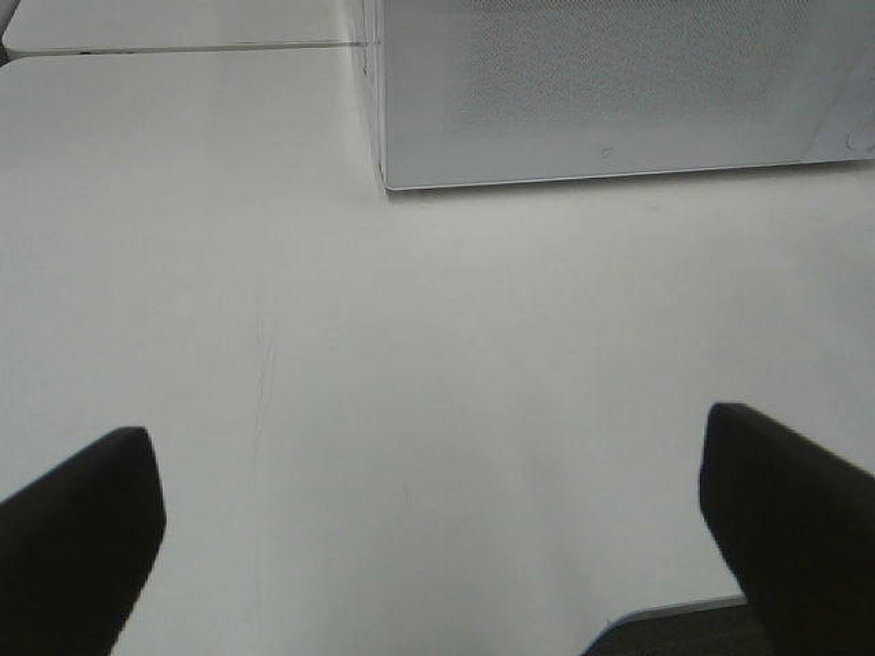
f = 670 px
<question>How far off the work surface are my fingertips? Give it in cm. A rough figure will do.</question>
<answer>25</answer>
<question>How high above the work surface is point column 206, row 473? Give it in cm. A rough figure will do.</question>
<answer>0</answer>
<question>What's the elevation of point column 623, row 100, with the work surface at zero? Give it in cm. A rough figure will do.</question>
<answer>8</answer>
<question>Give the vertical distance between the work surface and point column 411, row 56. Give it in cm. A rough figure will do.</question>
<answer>13</answer>
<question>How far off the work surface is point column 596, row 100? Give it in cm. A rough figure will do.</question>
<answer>8</answer>
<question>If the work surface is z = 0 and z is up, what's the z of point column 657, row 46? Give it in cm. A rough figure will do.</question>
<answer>12</answer>
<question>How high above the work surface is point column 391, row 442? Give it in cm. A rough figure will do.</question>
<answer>0</answer>
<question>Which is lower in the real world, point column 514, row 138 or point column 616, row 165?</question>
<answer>point column 616, row 165</answer>
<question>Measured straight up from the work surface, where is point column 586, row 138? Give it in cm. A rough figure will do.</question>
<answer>5</answer>
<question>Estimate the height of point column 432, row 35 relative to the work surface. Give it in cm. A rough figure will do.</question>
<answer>14</answer>
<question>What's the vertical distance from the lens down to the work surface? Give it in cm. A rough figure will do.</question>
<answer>36</answer>
